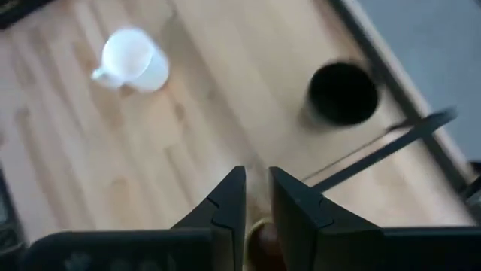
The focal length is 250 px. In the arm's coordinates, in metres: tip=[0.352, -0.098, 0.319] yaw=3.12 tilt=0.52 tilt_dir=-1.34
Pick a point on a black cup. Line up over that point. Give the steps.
Black cup: pixel (343, 97)
Where the gripper would land: (272, 174)
Offset right in the picture ≈ 0.088 m
Offset up in the picture ≈ 0.092 m
Picture right, in the arm's axes = (cos(yaw), sin(yaw)) = (cos(3.12), sin(3.12)) = (-1.000, 0.022)
Picture up, in the arm's axes = (-sin(yaw), cos(yaw)) = (-0.022, -1.000)
Move = offset right × picture right + offset up × picture up = 0.088 × (-1.000, 0.022) + 0.092 × (-0.022, -1.000) = (-0.090, -0.090) m
Goal = tip + move = (0.352, -0.098) + (-0.090, -0.090) = (0.262, -0.188) m
Distance to move = √((-0.090)² + (-0.090)²) = 0.127 m
Lined up before moving (within 0.02 m)? 0.127 ≥ 0.02, so no
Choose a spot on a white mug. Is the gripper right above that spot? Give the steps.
White mug: pixel (134, 66)
Where the gripper would land: (272, 174)
Offset right in the picture ≈ -0.223 m
Offset up in the picture ≈ 0.174 m
Picture right, in the arm's axes = (cos(yaw), sin(yaw)) = (cos(3.12), sin(3.12)) = (-1.000, 0.022)
Picture up, in the arm's axes = (-sin(yaw), cos(yaw)) = (-0.022, -1.000)
Move = offset right × picture right + offset up × picture up = -0.223 × (-1.000, 0.022) + 0.174 × (-0.022, -1.000) = (0.219, -0.179) m
Goal = tip + move = (0.352, -0.098) + (0.219, -0.179) = (0.571, -0.277) m
Distance to move = √(0.219² + (-0.179)²) = 0.283 m
Lined up (within 0.02 m)? 0.283 ≥ 0.02, so no
